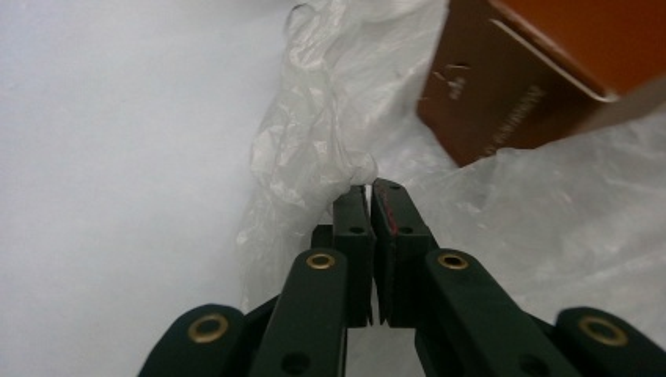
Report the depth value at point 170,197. 4.7 in
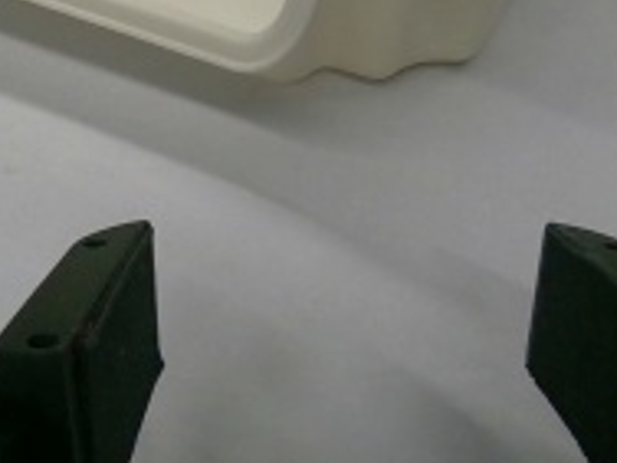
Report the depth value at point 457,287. 5.2 in
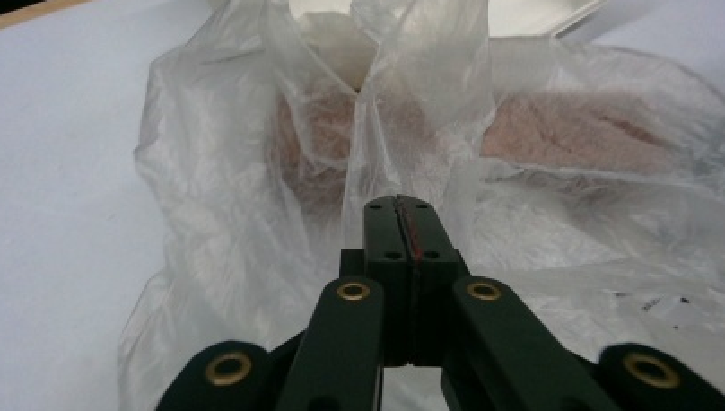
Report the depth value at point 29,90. 10.8 in
